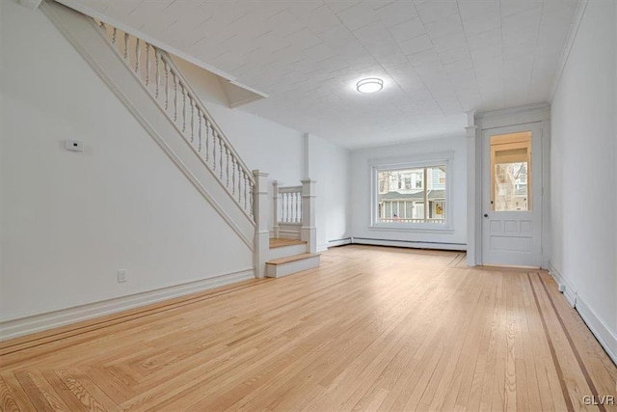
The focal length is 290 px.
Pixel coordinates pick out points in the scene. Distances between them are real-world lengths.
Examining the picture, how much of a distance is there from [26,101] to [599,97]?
4513 millimetres

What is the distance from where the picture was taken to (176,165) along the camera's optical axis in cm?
339

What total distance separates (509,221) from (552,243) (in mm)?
694

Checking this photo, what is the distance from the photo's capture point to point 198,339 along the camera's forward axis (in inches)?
89.6

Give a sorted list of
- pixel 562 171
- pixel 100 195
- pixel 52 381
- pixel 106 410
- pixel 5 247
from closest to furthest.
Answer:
pixel 106 410 < pixel 52 381 < pixel 5 247 < pixel 100 195 < pixel 562 171

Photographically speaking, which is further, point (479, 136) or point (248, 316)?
point (479, 136)

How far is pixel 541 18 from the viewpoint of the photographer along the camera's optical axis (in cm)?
275

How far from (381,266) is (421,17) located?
376 cm

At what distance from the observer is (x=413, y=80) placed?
4094 millimetres

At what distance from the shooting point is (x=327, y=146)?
7.70 m

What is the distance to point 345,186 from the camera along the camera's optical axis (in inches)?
334

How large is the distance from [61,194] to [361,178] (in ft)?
23.1

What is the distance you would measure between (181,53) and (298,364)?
3.50 m

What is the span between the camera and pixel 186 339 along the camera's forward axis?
7.47 feet

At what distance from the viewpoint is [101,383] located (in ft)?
5.53

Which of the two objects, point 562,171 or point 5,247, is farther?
point 562,171

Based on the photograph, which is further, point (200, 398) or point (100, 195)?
point (100, 195)

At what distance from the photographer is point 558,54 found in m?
3.37

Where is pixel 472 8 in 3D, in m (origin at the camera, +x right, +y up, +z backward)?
(1.47, 1.76, -2.62)

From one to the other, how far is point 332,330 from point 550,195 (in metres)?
4.48

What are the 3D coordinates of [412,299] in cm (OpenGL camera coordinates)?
(115, -104, -326)

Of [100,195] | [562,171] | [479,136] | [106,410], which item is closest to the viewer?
[106,410]

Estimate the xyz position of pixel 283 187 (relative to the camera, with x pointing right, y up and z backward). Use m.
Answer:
(-0.50, 0.37, -5.98)
